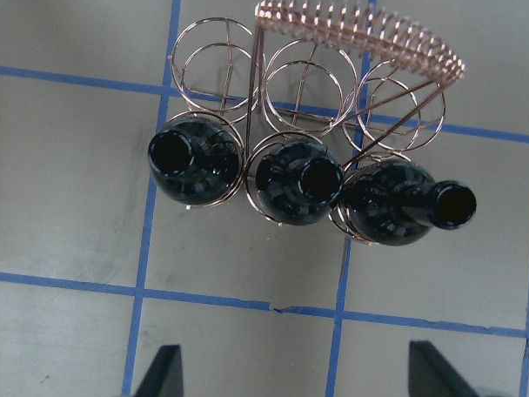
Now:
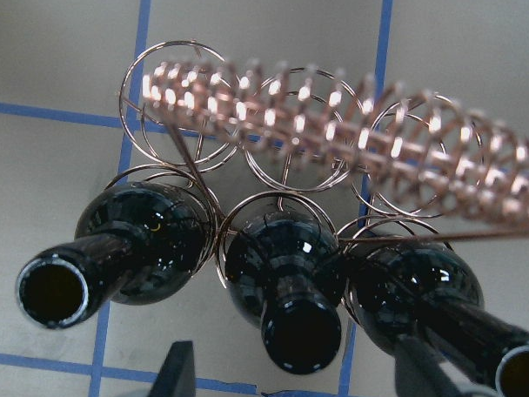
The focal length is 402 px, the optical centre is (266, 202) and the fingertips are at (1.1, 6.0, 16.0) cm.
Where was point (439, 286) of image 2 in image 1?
[407, 180]
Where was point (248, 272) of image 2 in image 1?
[275, 178]
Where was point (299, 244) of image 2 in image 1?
[311, 156]
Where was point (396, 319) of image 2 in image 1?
[379, 211]
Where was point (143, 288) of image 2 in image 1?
[198, 190]
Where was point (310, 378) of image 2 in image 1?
[313, 294]
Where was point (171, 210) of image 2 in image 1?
[218, 135]
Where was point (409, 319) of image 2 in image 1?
[387, 208]
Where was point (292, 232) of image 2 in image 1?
[305, 150]
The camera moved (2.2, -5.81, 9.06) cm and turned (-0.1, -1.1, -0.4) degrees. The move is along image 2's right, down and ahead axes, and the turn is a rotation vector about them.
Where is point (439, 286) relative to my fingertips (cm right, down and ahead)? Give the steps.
Match in image 1: (407, 180)
Lens distortion: small
Corrected for the turn = (407, 180) rotated by (0.1, 1.1, 0.4) degrees = (416, 180)
Parallax in y = 180 - 286 = -106 px
Pixels from centre = 180 - 202 = -22 px
Depth = (focal length * move down - pixels from centre * move ahead) / parallax = (402 * (-5.81) - (-22) * 9.06) / (-106) = (-2335.62 - (-199.32)) / (-106) = -2136.3 / (-106) = 20.2 cm
Right of the camera = (x - centre x) * depth / focal length = (439 - 266) * 20.2 / 402 = 8.7 cm
Down from the camera = (y - centre y) * depth / focal length = (286 - 202) * 20.2 / 402 = 4.2 cm
From the fingertips = (right, down, depth) - fingertips = (8.7, 4.2, 20.2) - (1.1, 6.0, 16.0) = (7.6, -1.8, 4.2) cm
Between the fingers? no
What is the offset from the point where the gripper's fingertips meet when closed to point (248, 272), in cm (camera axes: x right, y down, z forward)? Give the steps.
Match in image 1: (275, 178)
Lens distortion: small
Corrected for the turn = (275, 178) rotated by (0.1, 1.1, 0.4) degrees = (283, 177)
Parallax in y = 177 - 272 = -95 px
Pixels from centre = 177 - 202 = -25 px
Depth = (focal length * move down - pixels from centre * move ahead) / parallax = (402 * (-5.81) - (-25) * 9.06) / (-95) = (-2335.62 - (-226.5)) / (-95) = -2109.12 / (-95) = 22.2 cm
Right of the camera = (x - centre x) * depth / focal length = (248 - 266) * 22.2 / 402 = -1.0 cm
Down from the camera = (y - centre y) * depth / focal length = (272 - 202) * 22.2 / 402 = 3.9 cm
From the fingertips = (right, down, depth) - fingertips = (-1.0, 3.9, 22.2) - (1.1, 6.0, 16.0) = (-2.1, -2.1, 6.2) cm
Between the fingers? no
